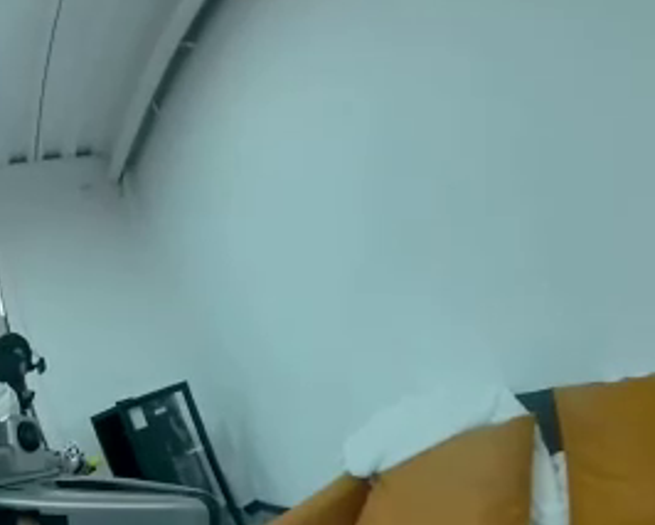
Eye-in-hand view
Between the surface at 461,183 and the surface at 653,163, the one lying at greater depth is the surface at 461,183.
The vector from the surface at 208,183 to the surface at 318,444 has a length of 141.0 cm.
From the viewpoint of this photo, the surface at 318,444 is 155.1 cm away.
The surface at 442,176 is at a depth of 103.7 cm.
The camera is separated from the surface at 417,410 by 99.4 cm.
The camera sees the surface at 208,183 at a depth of 197.9 cm.
